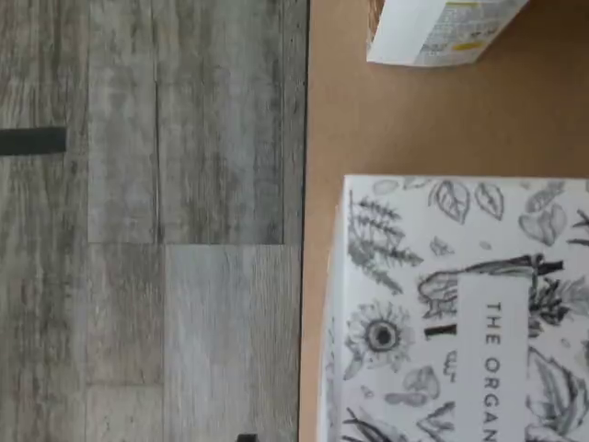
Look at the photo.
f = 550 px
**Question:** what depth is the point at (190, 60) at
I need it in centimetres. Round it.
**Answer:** 38 cm

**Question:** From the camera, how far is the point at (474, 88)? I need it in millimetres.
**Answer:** 301 mm

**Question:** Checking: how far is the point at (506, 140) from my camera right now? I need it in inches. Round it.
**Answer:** 12 in

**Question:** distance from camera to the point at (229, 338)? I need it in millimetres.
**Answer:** 380 mm

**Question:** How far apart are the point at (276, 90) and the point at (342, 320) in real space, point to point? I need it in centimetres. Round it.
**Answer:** 28 cm

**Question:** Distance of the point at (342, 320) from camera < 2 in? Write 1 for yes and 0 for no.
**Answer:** 0

